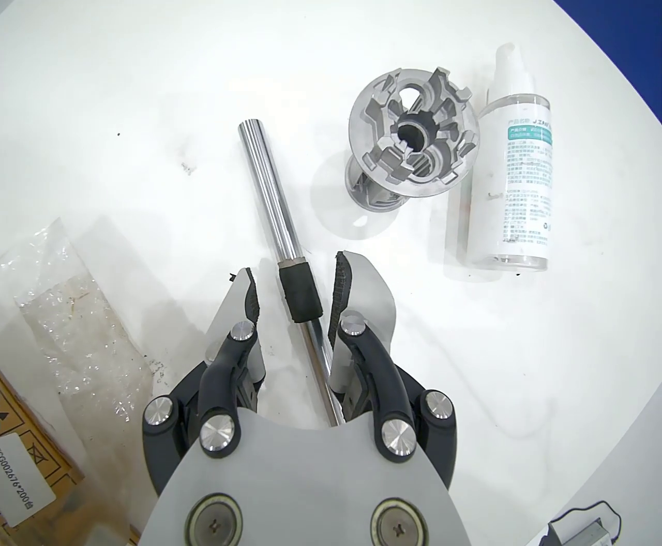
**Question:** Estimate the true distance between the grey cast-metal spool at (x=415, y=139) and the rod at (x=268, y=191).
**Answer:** Approx. 85 mm

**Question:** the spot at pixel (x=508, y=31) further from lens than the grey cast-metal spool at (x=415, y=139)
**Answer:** Yes

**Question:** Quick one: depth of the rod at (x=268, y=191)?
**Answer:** Approx. 150 mm

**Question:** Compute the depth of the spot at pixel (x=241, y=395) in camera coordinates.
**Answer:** Approx. 76 mm

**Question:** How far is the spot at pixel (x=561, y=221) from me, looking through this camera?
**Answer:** Approx. 159 mm

